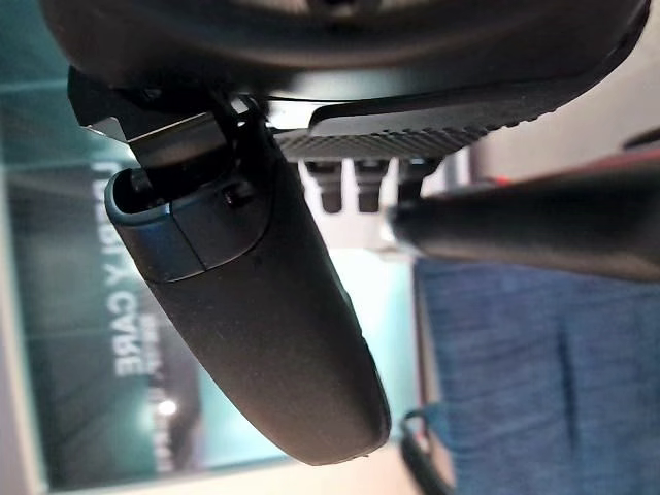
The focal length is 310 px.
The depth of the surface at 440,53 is 1.7 inches.
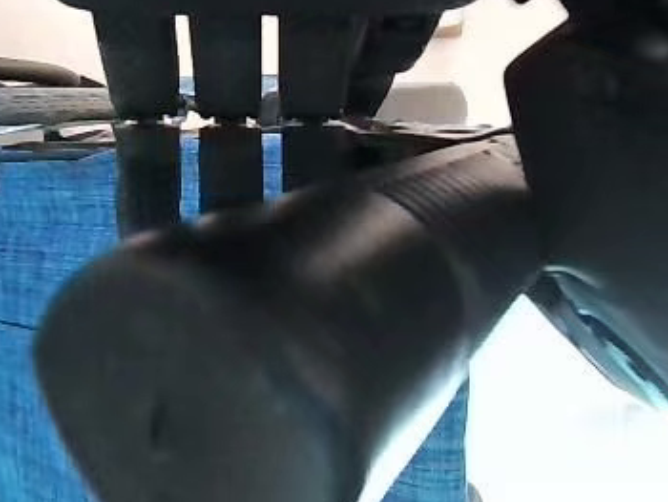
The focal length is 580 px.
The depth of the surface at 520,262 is 2.3 inches.
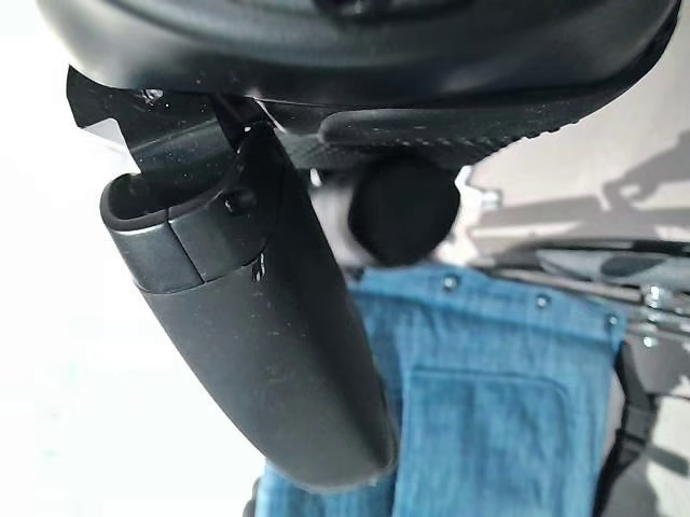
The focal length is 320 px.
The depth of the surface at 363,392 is 3.1 inches.
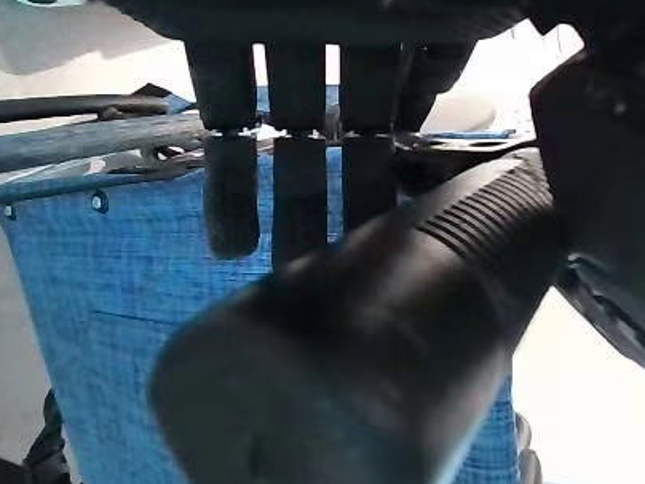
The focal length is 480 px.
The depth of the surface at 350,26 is 2.5 inches.
